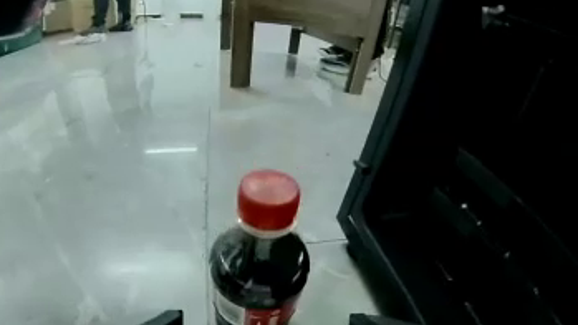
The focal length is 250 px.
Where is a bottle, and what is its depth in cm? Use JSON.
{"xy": [260, 262], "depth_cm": 14.9}
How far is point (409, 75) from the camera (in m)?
0.19
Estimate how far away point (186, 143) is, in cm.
45.0
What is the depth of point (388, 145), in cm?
22.9
